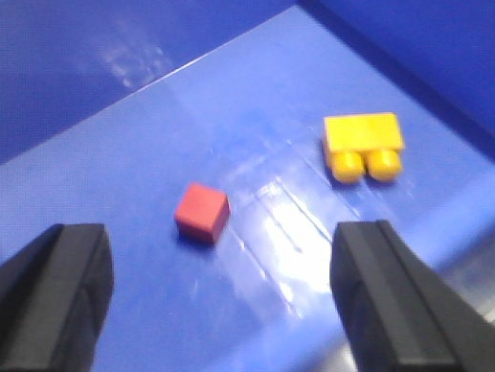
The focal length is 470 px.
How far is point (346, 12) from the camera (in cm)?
51.5
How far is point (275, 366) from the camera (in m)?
0.203
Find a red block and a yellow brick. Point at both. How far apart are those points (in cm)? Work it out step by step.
Red block: pixel (202, 212), depth ≈ 38.2 cm
Yellow brick: pixel (363, 143), depth ≈ 40.1 cm
Gap across the image ≈ 14.7 cm
Depth gap = 40.1 - 38.2 = 1.9 cm
Distance = √(gap across the image² + depth gap²) = √(14.7² + 1.9²) = 14.8 cm
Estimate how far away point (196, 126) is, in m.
0.471
